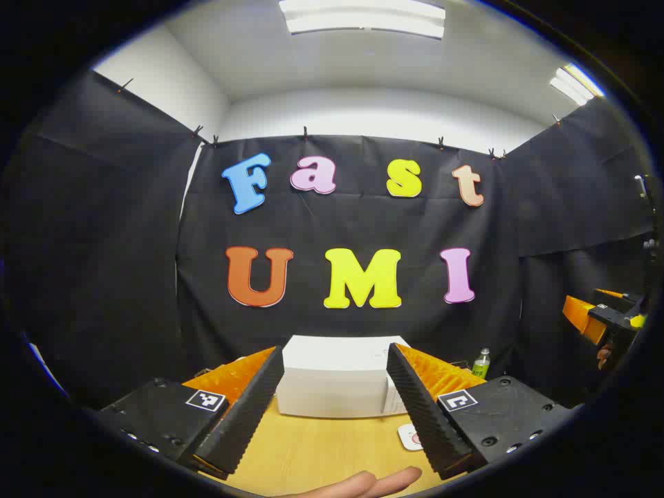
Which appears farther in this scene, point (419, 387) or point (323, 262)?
point (323, 262)

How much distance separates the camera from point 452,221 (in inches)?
37.93

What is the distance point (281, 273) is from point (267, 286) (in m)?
0.093

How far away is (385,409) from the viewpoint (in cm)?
44.4

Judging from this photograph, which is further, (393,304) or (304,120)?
(304,120)

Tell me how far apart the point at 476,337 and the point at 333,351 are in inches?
28.90

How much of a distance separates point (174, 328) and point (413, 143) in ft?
5.362

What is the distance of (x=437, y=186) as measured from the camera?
1.013 m

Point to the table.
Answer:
(314,450)

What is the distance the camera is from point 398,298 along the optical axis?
3.005 feet

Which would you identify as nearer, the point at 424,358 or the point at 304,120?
the point at 424,358

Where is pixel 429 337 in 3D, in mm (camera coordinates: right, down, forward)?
(441, 453, 858)

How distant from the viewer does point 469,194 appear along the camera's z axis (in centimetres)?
97.5

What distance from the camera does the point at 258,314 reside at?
91.2 centimetres

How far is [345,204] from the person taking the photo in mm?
1007

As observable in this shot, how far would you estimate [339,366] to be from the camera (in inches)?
19.18

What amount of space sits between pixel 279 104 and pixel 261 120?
0.250 m

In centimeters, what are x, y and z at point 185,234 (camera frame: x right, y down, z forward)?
(-72.0, -8.2, 91.0)
